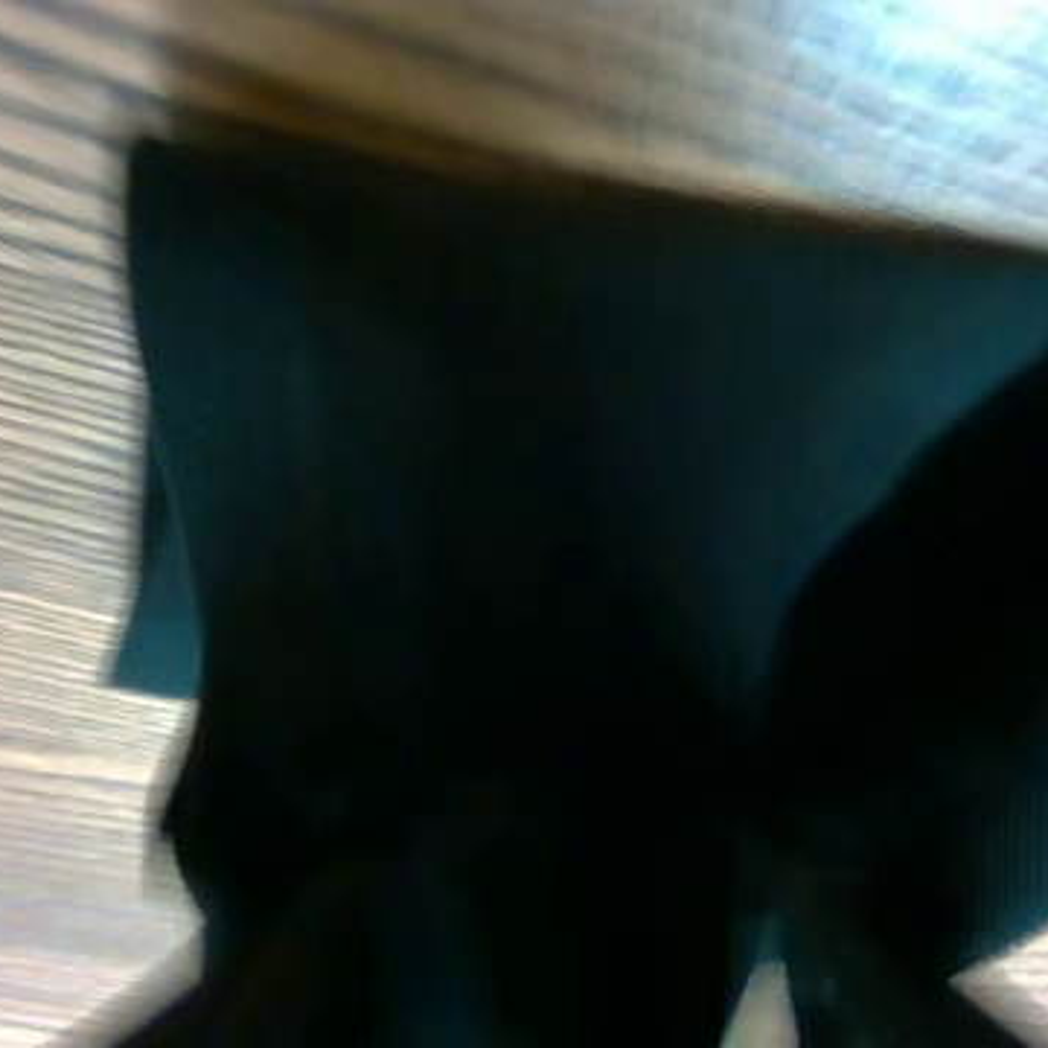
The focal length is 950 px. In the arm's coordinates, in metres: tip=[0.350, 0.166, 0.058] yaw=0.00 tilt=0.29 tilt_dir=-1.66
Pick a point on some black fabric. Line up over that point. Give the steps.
Black fabric: pixel (717, 528)
Where the gripper would land: (597, 459)
Offset right in the picture ≈ 0.019 m
Offset up in the picture ≈ -0.013 m
Picture right, in the arm's axes = (cos(yaw), sin(yaw)) = (cos(0.00), sin(0.00)) = (1.000, 0.000)
Picture up, in the arm's axes = (-sin(yaw), cos(yaw)) = (0.000, 1.000)
Move = offset right × picture right + offset up × picture up = 0.019 × (1.000, 0.000) + (-0.013) × (0.000, 1.000) = (0.019, -0.013) m
Target = tip + move = (0.350, 0.166) + (0.019, -0.013) = (0.369, 0.153) m
Distance to move = √(0.019² + (-0.013)²) = 0.023 m
Already lined up (within 0.02 m)? 0.023 ≥ 0.02, so no
